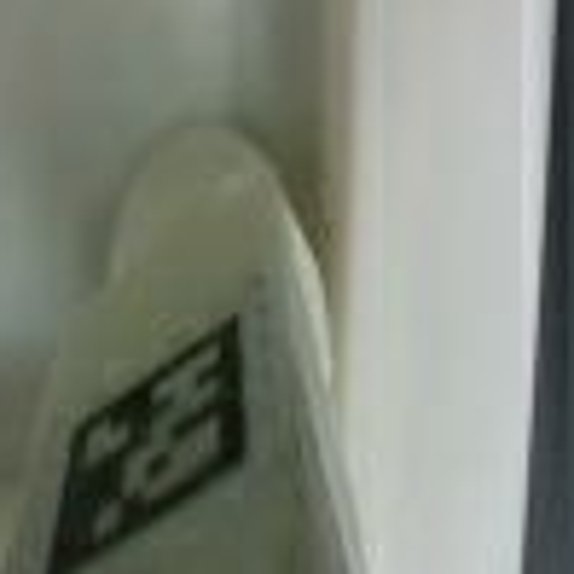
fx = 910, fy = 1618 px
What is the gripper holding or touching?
It's not clear that the gripper is holding anything, though the pale marked piece is very close to the off-white upright surface.
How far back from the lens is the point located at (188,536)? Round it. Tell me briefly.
8 cm or so.
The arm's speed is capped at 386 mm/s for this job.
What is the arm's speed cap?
386 mm/s
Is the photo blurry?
Yes, it's quite blurry.
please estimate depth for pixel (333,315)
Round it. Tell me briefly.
14 cm from the camera.
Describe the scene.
A blurry close-up shows a pale piece with a rounded top, carrying a black-and-white square marker seen at an angle. To its right is a broad off-white vertical surface, with a dark strip at the far right edge. The background on the left is a plain, dull grey-green.
